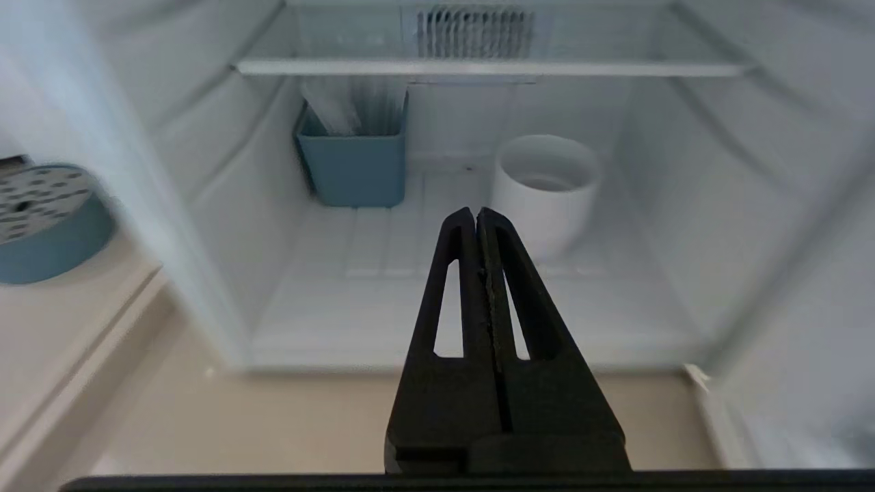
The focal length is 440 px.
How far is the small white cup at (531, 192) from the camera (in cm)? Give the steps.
True size ≈ 7.0 cm
Edge pixels: (494, 181), (591, 211)
Size in the image = √((591 - 494)² + (211 - 181)²) = 102 px
Distance from the camera = focal length · true size / size in the image = 440 · 7.0 / 102 = 30.2 cm
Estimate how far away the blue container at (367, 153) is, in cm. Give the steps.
True size ≈ 8.2 cm
Edge pixels: (301, 153), (405, 153)
Size in the image = 405 - 301 = 104 px
Distance from the camera = focal length · true size / size in the image = 440 · 8.2 / 104 = 34.7 cm
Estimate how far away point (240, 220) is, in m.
0.275
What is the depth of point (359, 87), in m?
0.369
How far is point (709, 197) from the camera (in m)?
0.289
